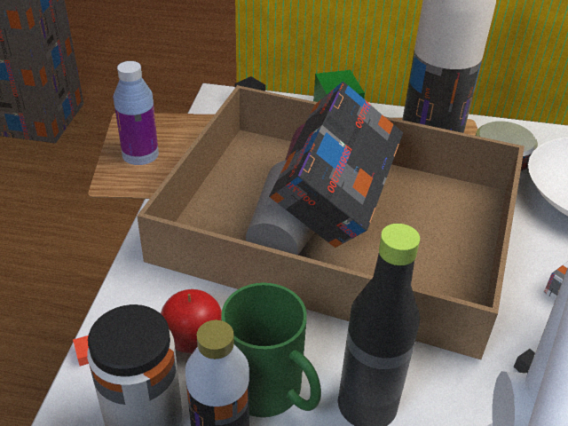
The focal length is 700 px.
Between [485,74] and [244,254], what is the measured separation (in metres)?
0.806

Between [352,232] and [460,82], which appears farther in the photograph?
[460,82]

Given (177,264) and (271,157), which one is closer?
(177,264)

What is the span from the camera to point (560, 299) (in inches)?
19.55

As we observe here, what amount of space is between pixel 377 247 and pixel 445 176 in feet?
0.587

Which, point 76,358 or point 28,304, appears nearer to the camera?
point 76,358

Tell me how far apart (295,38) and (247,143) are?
0.449 m

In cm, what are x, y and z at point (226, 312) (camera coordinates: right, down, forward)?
(-5.4, 9.4, 65.3)

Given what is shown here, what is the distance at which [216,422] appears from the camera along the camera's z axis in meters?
0.603

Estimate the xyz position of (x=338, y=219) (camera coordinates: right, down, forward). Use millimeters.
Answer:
(60, 7, 761)

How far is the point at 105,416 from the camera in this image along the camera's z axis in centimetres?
62.7

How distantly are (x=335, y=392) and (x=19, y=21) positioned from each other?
151.0 centimetres

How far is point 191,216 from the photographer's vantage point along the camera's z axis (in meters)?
0.892

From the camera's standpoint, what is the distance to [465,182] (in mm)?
961

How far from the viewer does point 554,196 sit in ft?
3.099

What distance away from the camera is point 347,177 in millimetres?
773

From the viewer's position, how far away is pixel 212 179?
94.9cm
